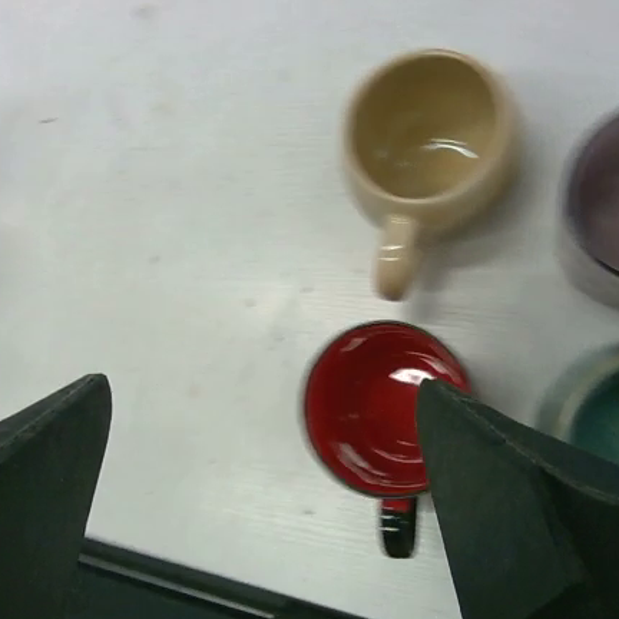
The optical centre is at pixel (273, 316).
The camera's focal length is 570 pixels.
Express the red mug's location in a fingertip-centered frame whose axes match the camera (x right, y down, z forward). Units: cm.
5.9, 1.7, 18.9
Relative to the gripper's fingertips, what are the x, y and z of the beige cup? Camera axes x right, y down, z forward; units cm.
9.9, -13.1, 19.3
